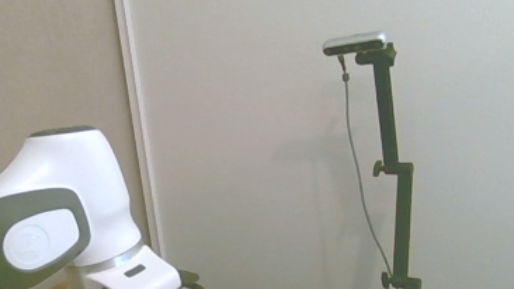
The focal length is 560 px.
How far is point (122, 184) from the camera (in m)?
0.551
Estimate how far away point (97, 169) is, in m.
0.524
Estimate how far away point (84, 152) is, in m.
0.517
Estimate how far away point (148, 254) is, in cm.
56.4
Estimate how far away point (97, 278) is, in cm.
53.6
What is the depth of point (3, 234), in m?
0.460
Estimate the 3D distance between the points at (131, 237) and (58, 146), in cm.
11.6
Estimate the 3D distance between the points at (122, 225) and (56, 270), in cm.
8.3
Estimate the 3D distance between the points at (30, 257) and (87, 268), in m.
0.078
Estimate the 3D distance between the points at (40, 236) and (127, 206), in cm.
10.5
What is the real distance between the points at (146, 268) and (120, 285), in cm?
3.3
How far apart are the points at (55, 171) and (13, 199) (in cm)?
5.0
